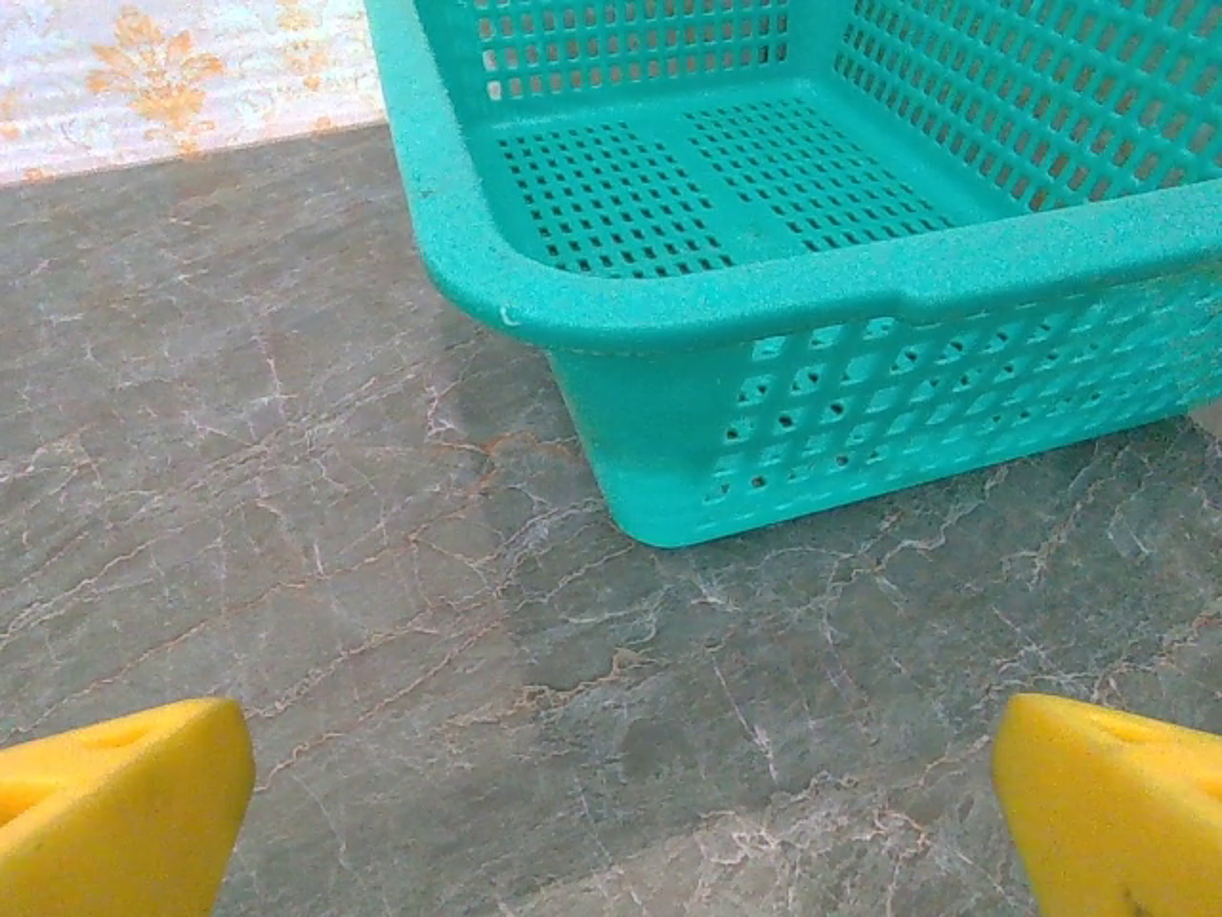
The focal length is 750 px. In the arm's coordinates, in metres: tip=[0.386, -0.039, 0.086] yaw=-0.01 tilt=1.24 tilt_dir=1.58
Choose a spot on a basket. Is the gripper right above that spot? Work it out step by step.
Basket: at (764, 287)
Going straight down, the gripper lands at: (638, 893)
Offset right in the picture ≈ 0.022 m
Offset up in the picture ≈ 0.046 m
Picture right, in the arm's axes = (cos(yaw), sin(yaw)) = (cos(-0.01), sin(-0.01)) = (1.000, -0.010)
Picture up, in the arm's axes = (-sin(yaw), cos(yaw)) = (0.010, 1.000)
Move = offset right × picture right + offset up × picture up = 0.022 × (1.000, -0.010) + 0.046 × (0.010, 1.000) = (0.022, 0.046) m
Goal = tip + move = (0.386, -0.039) + (0.022, 0.046) = (0.408, 0.007) m
Length of the move = √(0.022² + 0.046²) = 0.051 m
Lined up (within 0.02 m)? 0.051 ≥ 0.02, so no
